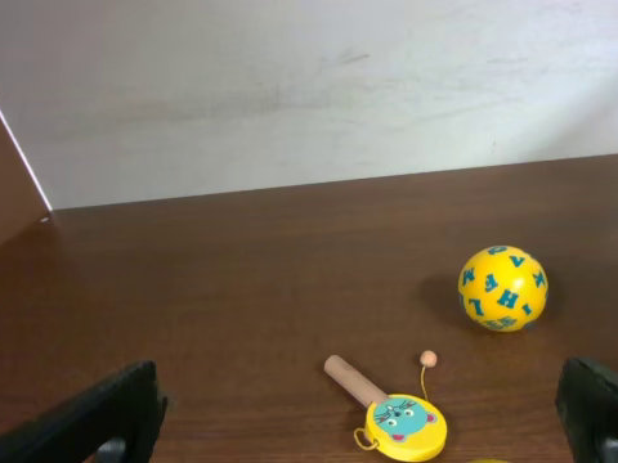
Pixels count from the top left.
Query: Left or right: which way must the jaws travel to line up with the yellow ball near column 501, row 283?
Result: right
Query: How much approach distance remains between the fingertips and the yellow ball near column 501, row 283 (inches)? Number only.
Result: 7.7
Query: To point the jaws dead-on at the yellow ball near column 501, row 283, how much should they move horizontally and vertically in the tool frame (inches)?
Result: 4.0 right and 4.0 down
